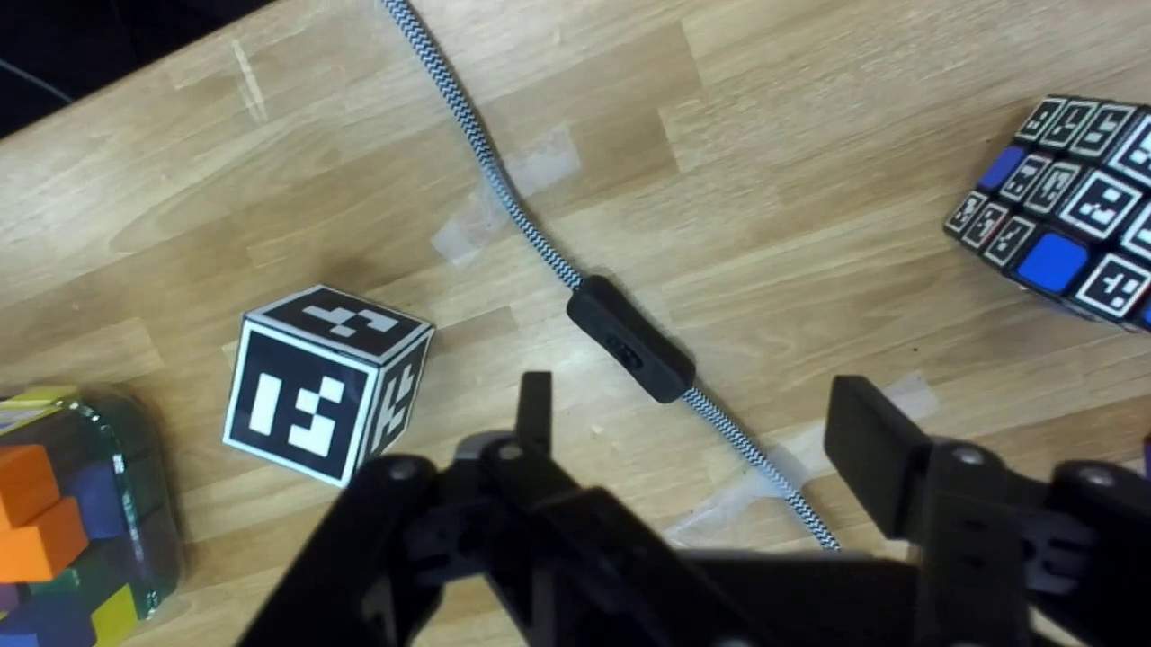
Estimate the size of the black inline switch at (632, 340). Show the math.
Physical size ≈ 5.8 cm
Edges: (578, 288), (684, 391)
Apparent size = √((684 − 578)² + (391 − 288)²) = 148 px
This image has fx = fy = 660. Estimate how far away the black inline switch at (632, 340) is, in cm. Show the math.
Distance = focal length × physical size ÷ apparent size = 660 × 5.8 ÷ 148 = 25.9 cm
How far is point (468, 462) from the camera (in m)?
0.125
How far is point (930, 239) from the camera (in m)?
0.249
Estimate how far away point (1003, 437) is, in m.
0.264
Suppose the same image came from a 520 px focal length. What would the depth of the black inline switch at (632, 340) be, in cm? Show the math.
Distance = focal length × physical size ÷ apparent size = 520 × 5.8 ÷ 148 = 20.4 cm
